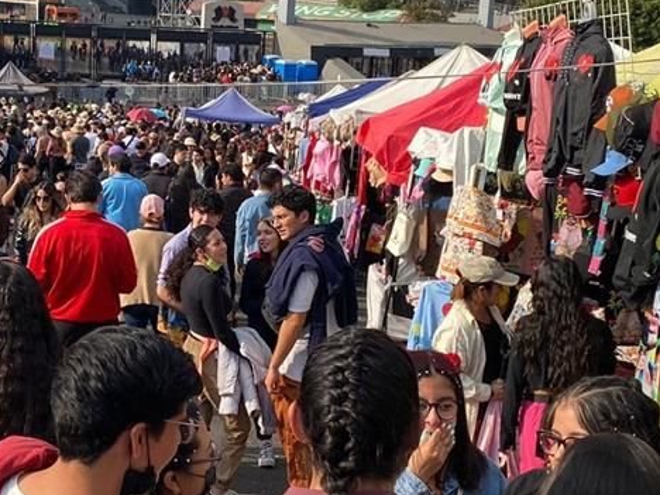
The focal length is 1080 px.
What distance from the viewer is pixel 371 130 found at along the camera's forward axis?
31.7ft

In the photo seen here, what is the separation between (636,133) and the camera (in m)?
5.22

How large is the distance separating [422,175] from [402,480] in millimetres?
5767

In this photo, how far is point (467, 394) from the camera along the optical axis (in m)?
4.84

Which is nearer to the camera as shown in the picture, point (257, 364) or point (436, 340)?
point (436, 340)

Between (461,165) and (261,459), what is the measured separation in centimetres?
248

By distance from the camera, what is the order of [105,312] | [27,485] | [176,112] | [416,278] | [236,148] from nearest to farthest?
[27,485], [105,312], [416,278], [236,148], [176,112]

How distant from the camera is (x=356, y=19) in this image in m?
60.7

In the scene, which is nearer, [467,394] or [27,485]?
[27,485]

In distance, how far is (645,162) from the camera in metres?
5.18

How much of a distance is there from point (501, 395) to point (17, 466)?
3227mm

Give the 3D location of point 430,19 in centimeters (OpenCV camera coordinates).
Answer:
(595, -1345, 6358)

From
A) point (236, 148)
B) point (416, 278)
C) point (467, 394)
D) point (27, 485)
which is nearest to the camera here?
point (27, 485)

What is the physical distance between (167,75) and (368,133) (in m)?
39.8

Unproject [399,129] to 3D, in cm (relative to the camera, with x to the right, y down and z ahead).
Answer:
(59, -100, 913)

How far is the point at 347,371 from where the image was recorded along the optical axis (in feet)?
5.93

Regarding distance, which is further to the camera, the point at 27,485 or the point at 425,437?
the point at 425,437

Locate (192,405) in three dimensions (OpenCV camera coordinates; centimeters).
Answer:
(-27, 31, 217)

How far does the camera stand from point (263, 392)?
6080 mm

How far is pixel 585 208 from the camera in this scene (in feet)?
19.7

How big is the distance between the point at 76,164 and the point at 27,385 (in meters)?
13.0

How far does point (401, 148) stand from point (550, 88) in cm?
292

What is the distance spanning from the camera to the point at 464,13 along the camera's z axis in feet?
219
